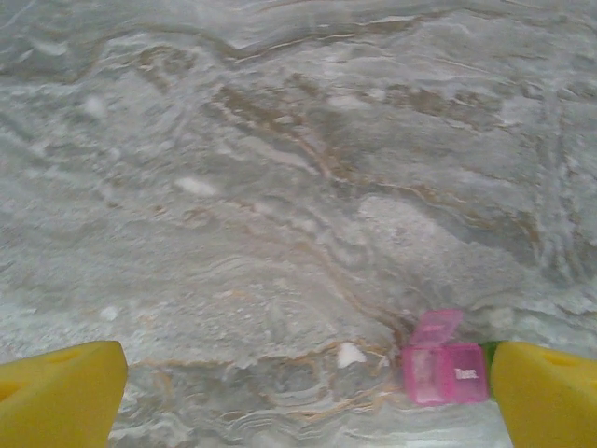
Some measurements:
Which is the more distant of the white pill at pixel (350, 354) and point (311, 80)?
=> point (311, 80)
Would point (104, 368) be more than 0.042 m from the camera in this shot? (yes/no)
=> yes
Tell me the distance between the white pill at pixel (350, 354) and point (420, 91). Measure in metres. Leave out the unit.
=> 0.252
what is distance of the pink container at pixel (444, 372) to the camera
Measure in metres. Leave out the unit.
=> 0.270
